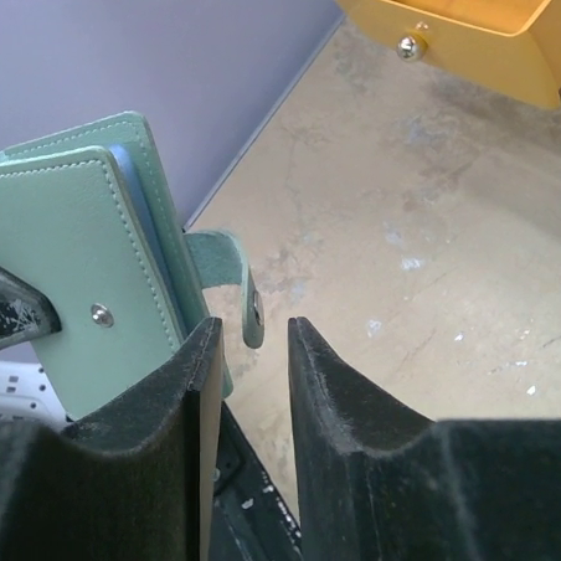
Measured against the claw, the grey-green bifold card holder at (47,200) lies left.
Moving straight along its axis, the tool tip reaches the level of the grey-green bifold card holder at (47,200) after 3 centimeters.
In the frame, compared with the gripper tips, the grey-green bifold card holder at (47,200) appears higher.
